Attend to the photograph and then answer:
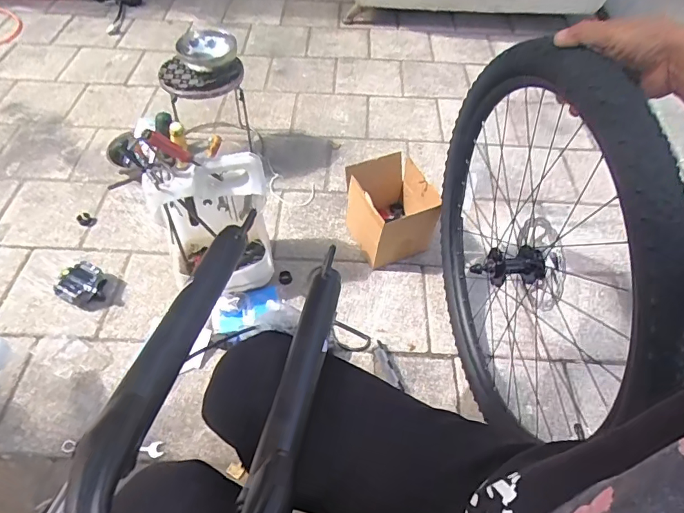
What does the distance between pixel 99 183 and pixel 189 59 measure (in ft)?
1.441

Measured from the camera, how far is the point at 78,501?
0.279 m

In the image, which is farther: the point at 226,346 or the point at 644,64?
the point at 226,346

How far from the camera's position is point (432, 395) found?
98.3 cm

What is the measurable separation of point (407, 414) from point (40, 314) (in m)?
0.927

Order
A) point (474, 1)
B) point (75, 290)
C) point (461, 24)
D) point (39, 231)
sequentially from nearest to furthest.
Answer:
point (75, 290), point (39, 231), point (474, 1), point (461, 24)

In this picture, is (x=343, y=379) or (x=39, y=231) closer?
(x=343, y=379)

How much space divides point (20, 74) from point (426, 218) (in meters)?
1.529

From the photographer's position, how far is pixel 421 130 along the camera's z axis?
150.3cm

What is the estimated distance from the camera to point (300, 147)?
4.600ft

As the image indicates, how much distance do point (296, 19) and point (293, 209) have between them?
847mm

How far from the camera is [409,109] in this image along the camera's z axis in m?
1.538

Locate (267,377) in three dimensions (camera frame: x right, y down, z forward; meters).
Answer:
(-0.086, 0.141, 0.531)

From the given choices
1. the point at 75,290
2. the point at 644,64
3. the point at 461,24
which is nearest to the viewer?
the point at 644,64

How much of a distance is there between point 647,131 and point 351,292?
29.13 inches

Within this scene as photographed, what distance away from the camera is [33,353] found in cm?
96.3

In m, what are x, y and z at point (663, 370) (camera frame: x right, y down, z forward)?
(0.310, 0.110, 0.440)

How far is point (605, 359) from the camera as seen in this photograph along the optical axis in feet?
3.432

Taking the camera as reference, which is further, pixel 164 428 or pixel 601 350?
pixel 601 350

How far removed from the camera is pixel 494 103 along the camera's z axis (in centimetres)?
80.1

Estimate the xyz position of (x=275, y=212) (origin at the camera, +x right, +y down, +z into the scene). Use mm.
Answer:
(-177, -116, 1220)

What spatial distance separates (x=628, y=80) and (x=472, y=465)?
440 mm

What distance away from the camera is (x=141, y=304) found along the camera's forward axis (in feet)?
3.530
